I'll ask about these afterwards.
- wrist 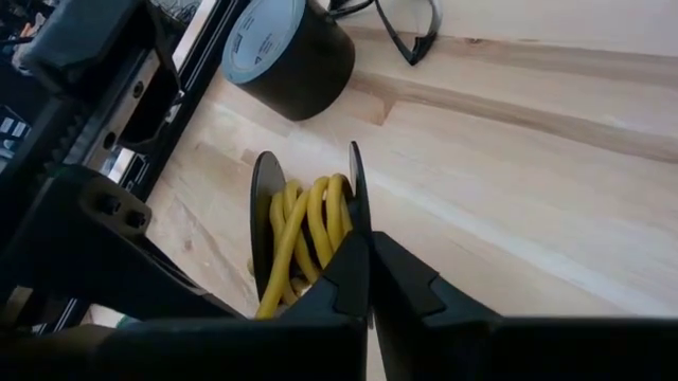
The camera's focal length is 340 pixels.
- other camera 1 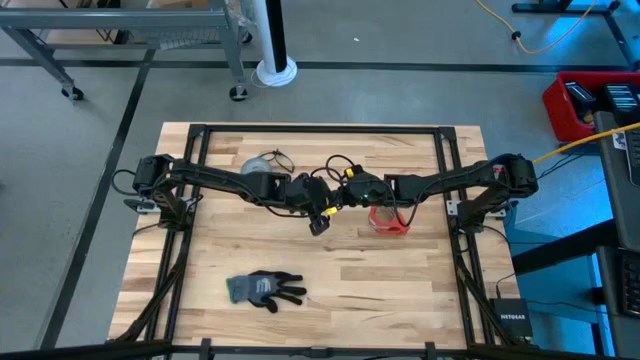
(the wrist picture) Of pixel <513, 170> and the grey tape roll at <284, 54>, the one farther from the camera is the grey tape roll at <284, 54>.
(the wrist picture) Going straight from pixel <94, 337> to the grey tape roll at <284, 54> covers 23.1 centimetres.
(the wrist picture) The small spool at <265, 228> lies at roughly 11.0 centimetres from the camera.
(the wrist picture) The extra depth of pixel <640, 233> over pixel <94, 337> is 7.1 centimetres.
